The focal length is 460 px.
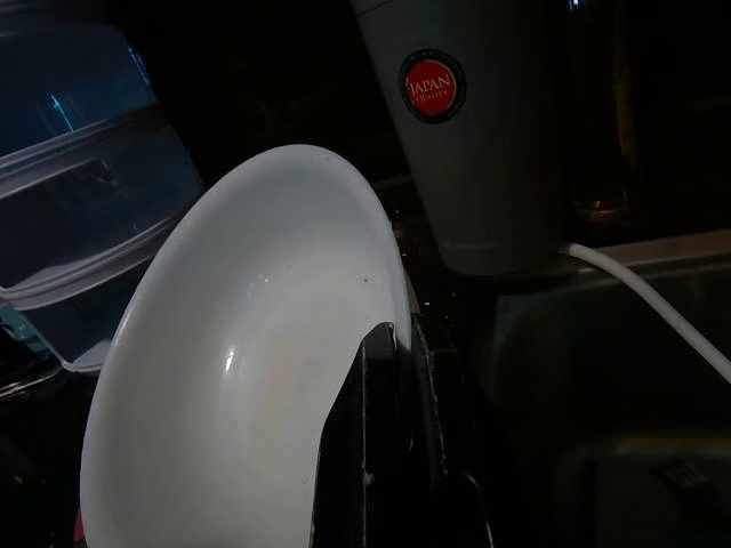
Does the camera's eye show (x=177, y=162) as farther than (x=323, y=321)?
Yes

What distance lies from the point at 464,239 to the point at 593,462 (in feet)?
0.692

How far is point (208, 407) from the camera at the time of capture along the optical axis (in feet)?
0.577

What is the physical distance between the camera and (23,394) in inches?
18.03

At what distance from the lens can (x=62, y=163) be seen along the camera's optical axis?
401 millimetres

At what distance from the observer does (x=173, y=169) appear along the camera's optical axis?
477mm

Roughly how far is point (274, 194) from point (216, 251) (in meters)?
0.037

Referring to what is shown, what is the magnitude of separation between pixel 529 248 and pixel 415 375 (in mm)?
305

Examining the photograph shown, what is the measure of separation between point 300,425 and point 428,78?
239 millimetres

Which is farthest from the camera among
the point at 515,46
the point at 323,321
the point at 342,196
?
the point at 515,46

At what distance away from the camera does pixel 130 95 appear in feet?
1.495

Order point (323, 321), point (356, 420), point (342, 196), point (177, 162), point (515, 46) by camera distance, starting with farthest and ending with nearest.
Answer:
point (177, 162) > point (515, 46) > point (323, 321) > point (342, 196) > point (356, 420)

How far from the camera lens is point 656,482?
0.355 metres

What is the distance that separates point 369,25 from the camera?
0.314 m

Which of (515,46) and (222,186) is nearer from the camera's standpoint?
(222,186)

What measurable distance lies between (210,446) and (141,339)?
0.050 m

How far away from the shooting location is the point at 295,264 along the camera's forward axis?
0.570 feet

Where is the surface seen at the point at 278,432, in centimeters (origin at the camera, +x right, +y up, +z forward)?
(-3.3, -6.3, 16.4)

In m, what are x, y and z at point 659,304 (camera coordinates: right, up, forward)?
(0.210, -0.034, 0.328)

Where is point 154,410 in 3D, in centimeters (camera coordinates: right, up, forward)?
(-8.1, -5.8, 17.1)

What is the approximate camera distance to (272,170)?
0.165 metres

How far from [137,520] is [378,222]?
5.16 inches

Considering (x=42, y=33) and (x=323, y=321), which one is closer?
(x=323, y=321)
